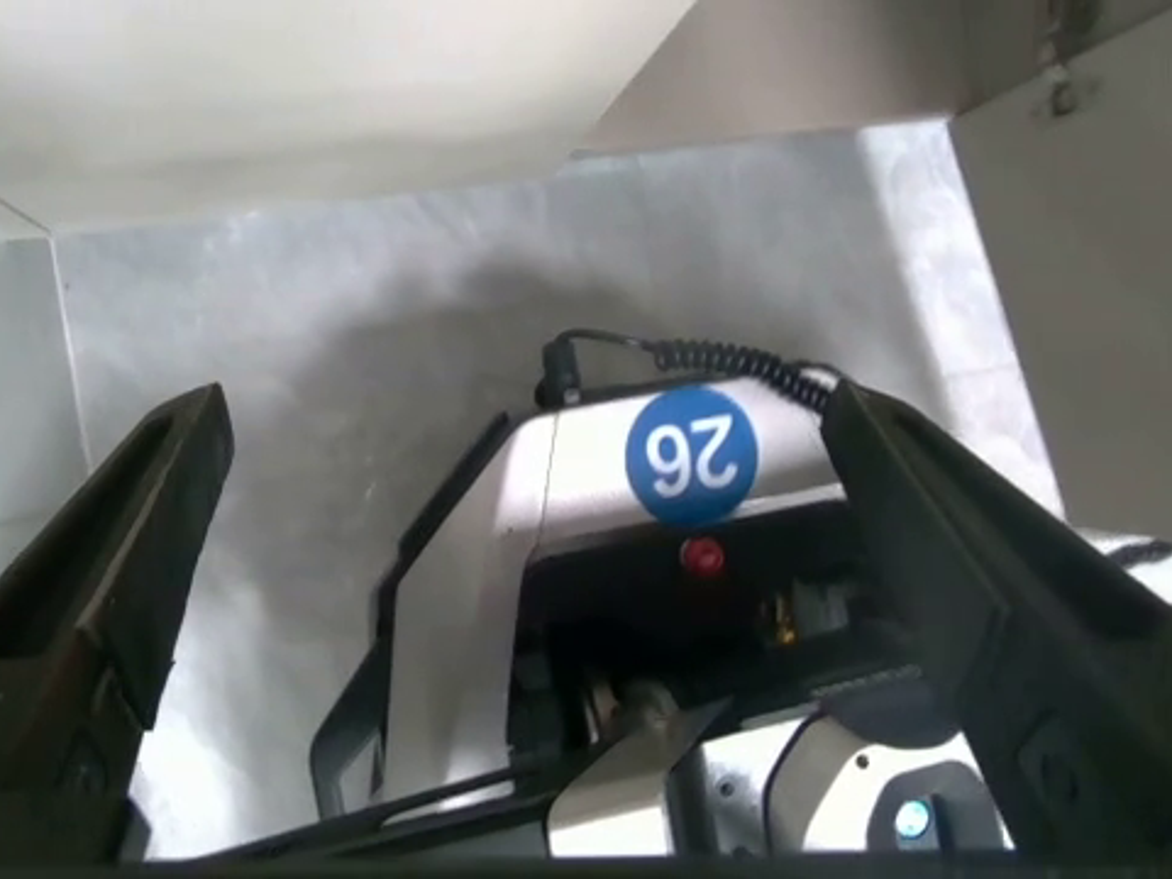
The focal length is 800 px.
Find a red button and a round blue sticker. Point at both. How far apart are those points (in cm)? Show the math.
Red button: pixel (701, 548), depth: about 55.5 cm
Round blue sticker: pixel (689, 455), depth: about 55.2 cm
Difference in the image plane: about 6.5 cm
Depth difference = 55.5 - 55.2 = 0.3 cm
Distance = sqrt(difference in the image plane^2 + depth difference^2) = sqrt(6.5^2 + 0.3^2) = 6.5 cm
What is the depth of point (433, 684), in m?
0.540
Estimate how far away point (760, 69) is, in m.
0.628
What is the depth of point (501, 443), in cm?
53.2
